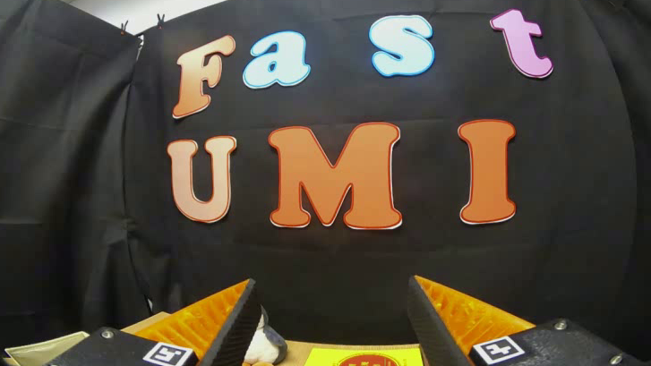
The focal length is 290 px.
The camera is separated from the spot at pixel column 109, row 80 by 38 in.
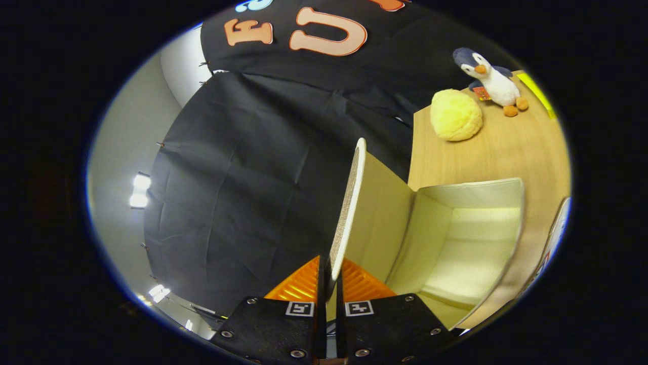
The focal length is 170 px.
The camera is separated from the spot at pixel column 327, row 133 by 34 in.
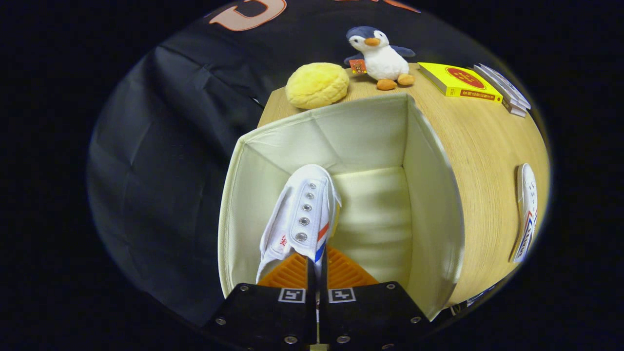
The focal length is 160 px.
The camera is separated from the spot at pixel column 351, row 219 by 10 in.
